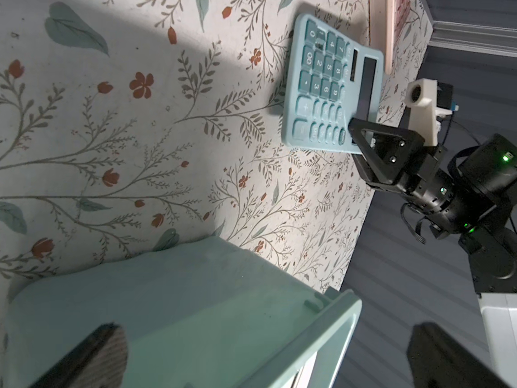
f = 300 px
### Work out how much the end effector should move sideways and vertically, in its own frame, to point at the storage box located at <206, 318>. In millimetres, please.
32 mm left, then 63 mm down

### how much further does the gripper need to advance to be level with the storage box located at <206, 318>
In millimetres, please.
56 mm

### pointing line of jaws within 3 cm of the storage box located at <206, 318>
No

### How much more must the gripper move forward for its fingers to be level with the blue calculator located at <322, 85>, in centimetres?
26.0 cm

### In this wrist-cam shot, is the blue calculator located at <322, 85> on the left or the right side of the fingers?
Right

